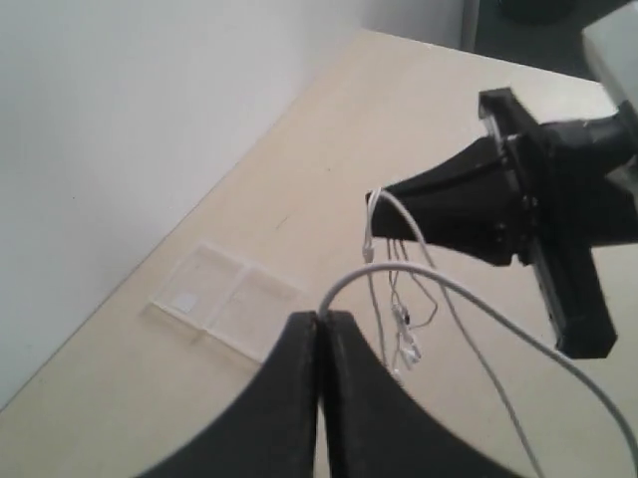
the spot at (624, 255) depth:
24.4 inches
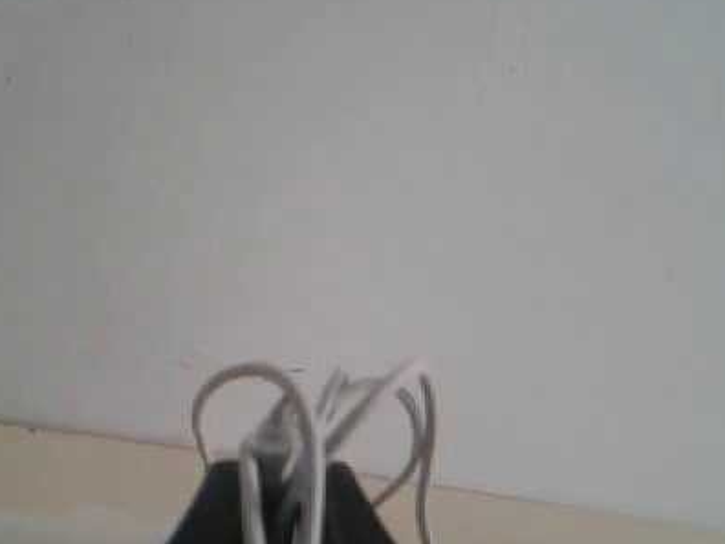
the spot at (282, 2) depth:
10.9 inches
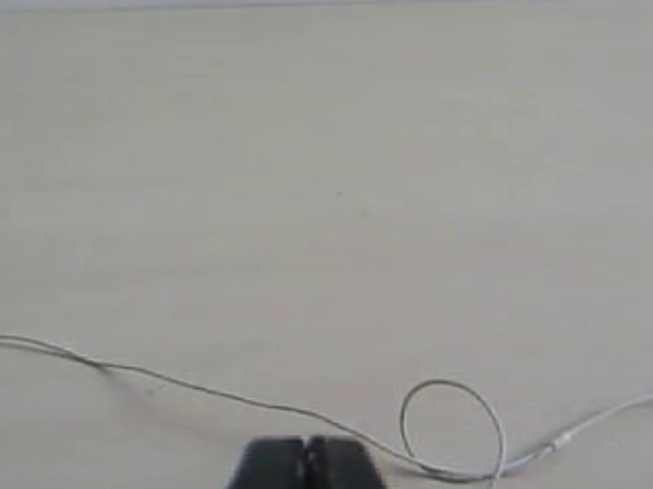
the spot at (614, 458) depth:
14.1 inches
